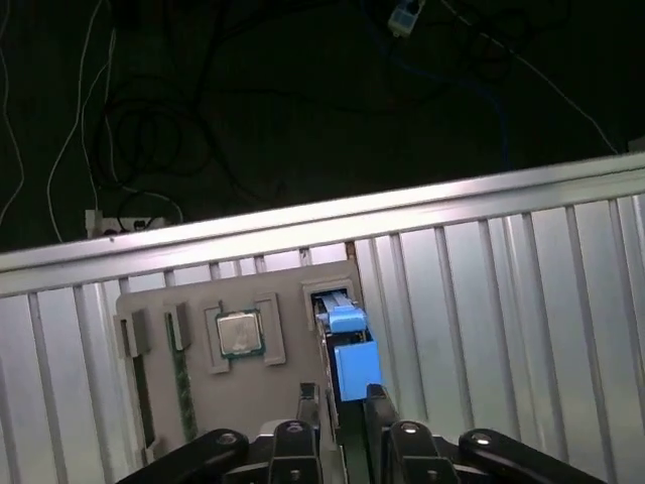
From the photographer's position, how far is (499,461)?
10.1cm

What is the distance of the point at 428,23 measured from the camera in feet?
3.882

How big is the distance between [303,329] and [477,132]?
106.7 cm

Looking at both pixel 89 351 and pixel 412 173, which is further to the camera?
pixel 412 173

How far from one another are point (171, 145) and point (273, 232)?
0.968 meters

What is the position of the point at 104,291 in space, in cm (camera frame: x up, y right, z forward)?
(-3.9, -19.0, 34.4)

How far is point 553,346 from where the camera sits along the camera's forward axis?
35.3 cm

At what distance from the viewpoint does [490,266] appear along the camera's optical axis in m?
0.352

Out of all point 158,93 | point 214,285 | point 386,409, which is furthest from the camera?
point 158,93

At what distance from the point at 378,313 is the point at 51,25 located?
1.393 m

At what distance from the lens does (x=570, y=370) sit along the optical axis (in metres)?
0.353

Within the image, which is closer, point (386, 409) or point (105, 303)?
point (386, 409)

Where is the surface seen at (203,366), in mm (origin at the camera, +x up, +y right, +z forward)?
(-101, -101, 337)

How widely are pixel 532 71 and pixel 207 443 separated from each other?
1405mm

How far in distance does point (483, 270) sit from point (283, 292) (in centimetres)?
17.7

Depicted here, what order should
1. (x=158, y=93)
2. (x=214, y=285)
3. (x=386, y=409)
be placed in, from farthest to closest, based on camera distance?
(x=158, y=93) → (x=214, y=285) → (x=386, y=409)

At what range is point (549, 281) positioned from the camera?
1.157 feet

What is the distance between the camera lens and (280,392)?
338mm

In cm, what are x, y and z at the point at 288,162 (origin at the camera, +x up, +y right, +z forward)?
(24.9, -9.9, 118.1)

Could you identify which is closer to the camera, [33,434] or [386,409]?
[386,409]

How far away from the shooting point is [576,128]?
1.203m

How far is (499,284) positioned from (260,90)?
40.30 inches

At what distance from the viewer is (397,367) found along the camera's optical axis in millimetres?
350
